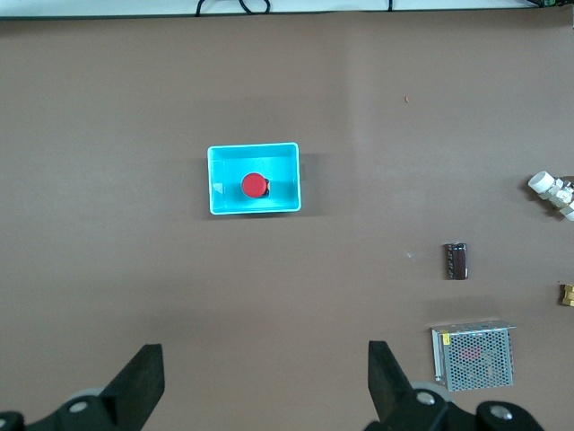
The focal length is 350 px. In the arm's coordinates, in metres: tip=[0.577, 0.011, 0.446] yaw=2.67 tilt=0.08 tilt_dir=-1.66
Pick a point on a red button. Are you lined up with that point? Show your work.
Red button: pixel (254, 184)
Going straight down, the gripper lands at: (292, 250)
Offset right in the image ≈ -0.055 m
Offset up in the image ≈ 0.112 m
Image right, in the arm's axes = (cos(yaw), sin(yaw)) = (cos(2.67), sin(2.67)) = (-0.891, 0.454)
Image up, in the arm's axes = (-sin(yaw), cos(yaw)) = (-0.454, -0.891)
Move = offset right × image right + offset up × image up = -0.055 × (-0.891, 0.454) + 0.112 × (-0.454, -0.891) = (-0.002, -0.125) m
Target = tip + move = (0.577, 0.011) + (-0.002, -0.125) = (0.575, -0.114) m
Distance to move = √((-0.002)² + (-0.125)²) = 0.125 m
Lined up (within 0.02 m)? 0.125 ≥ 0.02, so no
